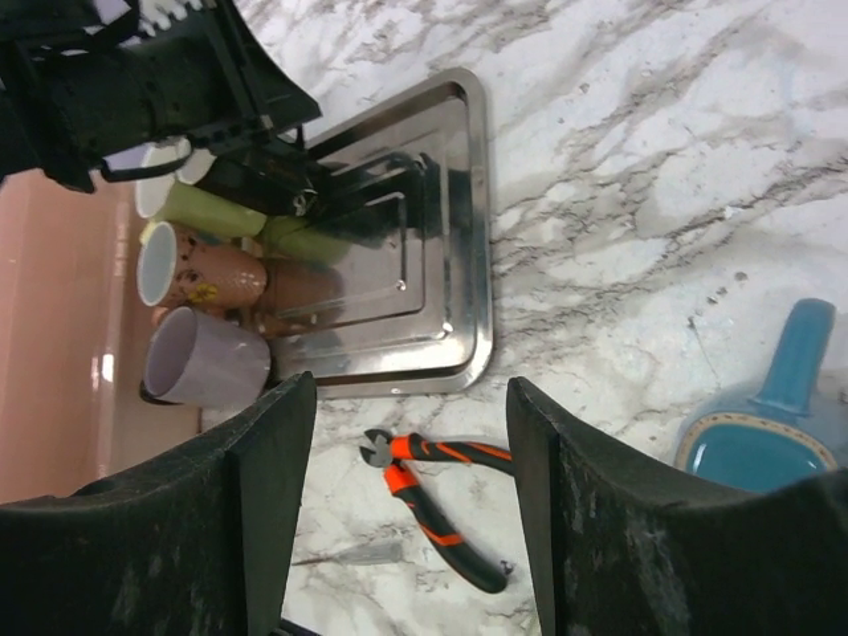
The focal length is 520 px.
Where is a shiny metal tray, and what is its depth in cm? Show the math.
Position in the image: (402, 323)
Edges: (375, 107), (383, 393)
Size in the image = sqrt((383 - 375)^2 + (393 - 107)^2) = 286 px
True size: about 25.4 cm
Distance from the camera = focal length * true size / size in the image = 520 * 25.4 / 286 = 46.2 cm
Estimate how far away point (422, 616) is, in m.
0.378
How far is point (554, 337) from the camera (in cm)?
34.4
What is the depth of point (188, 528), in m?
0.073
